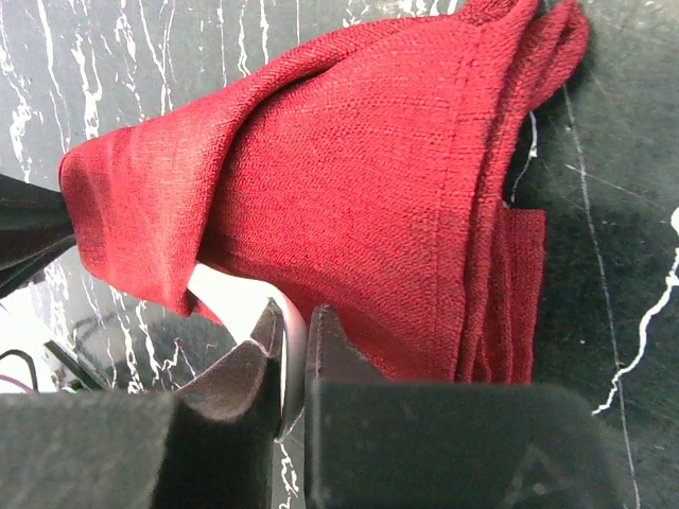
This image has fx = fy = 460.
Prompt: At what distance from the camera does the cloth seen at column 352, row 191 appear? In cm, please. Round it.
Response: ~13 cm.

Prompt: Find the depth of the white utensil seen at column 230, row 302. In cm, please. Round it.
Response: ~17 cm.

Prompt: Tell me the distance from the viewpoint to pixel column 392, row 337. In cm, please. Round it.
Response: ~14 cm.

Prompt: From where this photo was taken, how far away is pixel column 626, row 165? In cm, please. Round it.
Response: ~11 cm.

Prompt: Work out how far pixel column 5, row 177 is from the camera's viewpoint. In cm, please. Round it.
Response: ~22 cm.

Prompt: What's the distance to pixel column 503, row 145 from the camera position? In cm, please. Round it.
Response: ~11 cm.

